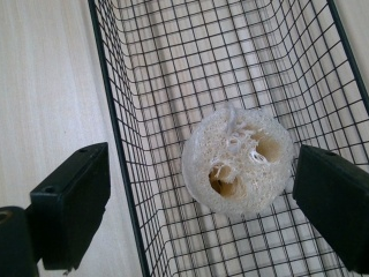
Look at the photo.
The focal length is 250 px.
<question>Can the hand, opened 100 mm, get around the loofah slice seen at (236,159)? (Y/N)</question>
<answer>Y</answer>
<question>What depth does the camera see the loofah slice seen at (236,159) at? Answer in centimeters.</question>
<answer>13.8</answer>
